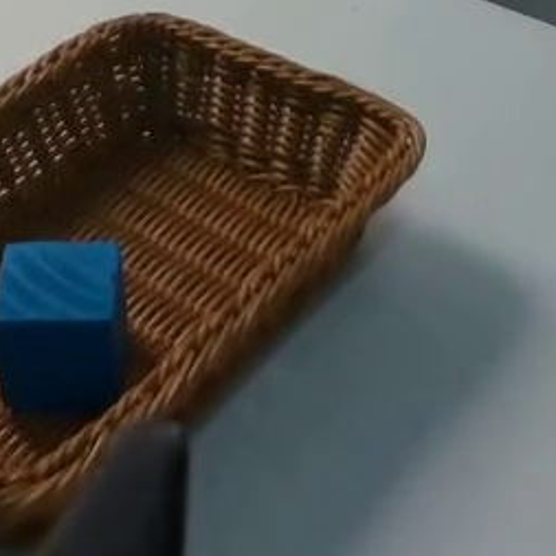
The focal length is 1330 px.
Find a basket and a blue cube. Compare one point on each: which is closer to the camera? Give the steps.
Basket: pixel (238, 165), depth ≈ 70.0 cm
Blue cube: pixel (58, 302), depth ≈ 53.8 cm
Depths: 53.8 < 70.0
Answer: blue cube
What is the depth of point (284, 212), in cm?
67.1
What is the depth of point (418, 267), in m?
0.66
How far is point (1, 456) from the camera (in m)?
0.55
